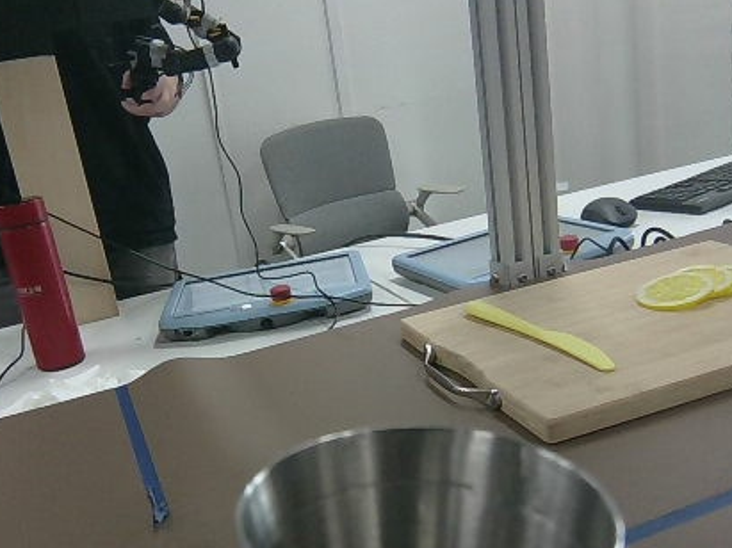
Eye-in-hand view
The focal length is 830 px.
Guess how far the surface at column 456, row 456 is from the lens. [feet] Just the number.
0.8

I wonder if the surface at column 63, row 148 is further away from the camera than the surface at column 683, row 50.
no

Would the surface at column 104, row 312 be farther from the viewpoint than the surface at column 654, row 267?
yes

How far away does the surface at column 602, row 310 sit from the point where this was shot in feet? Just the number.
2.2

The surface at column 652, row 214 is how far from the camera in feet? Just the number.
4.6

